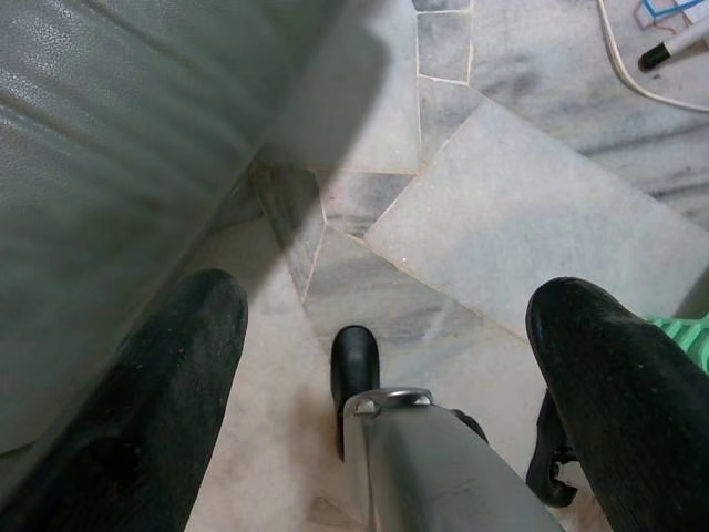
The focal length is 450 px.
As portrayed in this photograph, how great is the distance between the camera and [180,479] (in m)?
0.069

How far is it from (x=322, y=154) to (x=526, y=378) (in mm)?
450

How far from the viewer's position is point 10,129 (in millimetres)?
219

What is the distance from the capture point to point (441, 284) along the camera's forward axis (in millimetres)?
665

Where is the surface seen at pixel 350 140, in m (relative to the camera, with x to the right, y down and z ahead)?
(-0.009, -0.189, 0.667)

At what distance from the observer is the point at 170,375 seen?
2.61 inches

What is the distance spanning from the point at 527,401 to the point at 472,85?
482 mm

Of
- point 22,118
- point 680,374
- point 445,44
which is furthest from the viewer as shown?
point 445,44

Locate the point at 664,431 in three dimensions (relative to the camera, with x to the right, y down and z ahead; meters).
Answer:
(0.042, 0.022, 0.060)

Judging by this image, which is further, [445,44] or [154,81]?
[445,44]

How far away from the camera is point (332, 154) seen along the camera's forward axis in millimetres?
665

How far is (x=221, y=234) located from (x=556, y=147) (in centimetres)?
52.2

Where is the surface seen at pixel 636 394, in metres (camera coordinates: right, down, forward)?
(0.041, 0.019, 0.066)

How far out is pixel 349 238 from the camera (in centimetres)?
66.2

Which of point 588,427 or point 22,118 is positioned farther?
point 22,118

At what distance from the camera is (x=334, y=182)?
664 mm

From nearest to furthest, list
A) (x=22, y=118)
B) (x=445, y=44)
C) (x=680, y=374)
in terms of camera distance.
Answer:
1. (x=680, y=374)
2. (x=22, y=118)
3. (x=445, y=44)

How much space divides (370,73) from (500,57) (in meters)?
0.201

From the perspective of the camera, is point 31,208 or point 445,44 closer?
point 31,208

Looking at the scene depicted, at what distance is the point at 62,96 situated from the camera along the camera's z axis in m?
0.225

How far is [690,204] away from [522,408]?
41.1 cm

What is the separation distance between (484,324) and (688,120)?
0.454m

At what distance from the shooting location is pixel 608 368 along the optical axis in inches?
2.86
